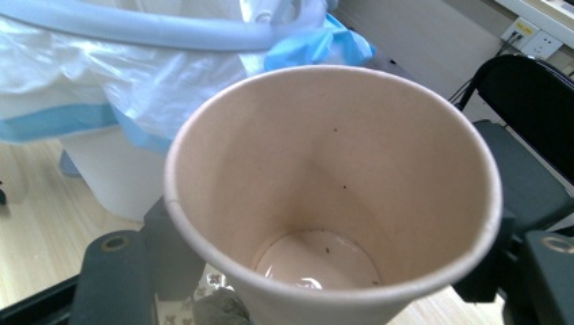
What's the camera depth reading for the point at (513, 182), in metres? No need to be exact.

Approximately 0.90 m

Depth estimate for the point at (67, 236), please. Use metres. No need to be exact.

Approximately 0.30 m

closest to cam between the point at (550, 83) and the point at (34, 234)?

The point at (34, 234)

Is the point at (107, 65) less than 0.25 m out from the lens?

Yes

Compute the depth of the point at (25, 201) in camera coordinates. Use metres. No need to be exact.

Approximately 0.31 m

